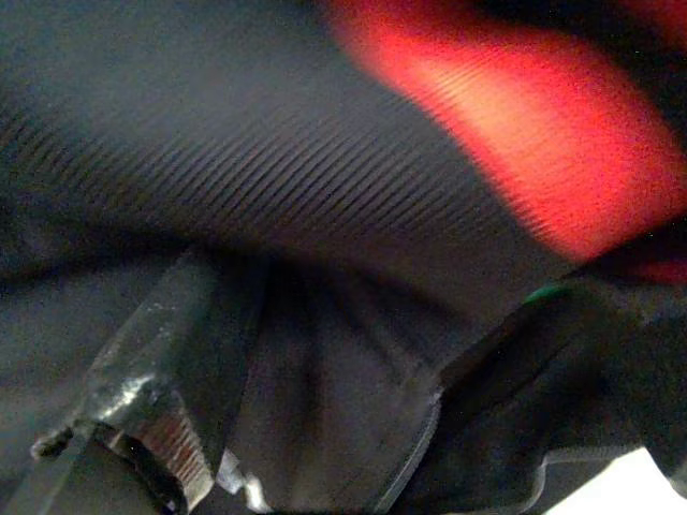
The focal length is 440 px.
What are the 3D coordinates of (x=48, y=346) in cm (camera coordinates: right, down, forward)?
(-6.1, 1.9, 8.7)

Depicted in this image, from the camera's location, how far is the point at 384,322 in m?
0.08

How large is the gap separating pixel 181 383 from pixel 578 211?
0.05 m

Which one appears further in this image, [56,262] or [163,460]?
[56,262]

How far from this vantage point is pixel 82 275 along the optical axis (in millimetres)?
90

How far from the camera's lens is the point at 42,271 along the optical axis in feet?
0.28

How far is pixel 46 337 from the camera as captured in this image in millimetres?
87

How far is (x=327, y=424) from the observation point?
98 millimetres

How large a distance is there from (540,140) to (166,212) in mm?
50

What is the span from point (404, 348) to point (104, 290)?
6.2 cm

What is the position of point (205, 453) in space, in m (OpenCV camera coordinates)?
(-0.020, 0.029, 0.061)

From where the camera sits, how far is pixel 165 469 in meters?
0.06

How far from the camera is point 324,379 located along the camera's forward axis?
0.313 ft

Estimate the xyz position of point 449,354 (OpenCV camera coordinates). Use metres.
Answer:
(0.018, 0.018, 0.076)

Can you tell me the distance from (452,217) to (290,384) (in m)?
0.06

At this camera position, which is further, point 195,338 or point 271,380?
point 271,380

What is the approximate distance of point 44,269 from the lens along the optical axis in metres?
0.08

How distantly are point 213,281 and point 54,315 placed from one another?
0.05m

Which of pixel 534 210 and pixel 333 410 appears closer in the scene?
pixel 534 210

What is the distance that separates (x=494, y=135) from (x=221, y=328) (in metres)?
0.04

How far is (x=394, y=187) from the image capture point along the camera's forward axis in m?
0.05
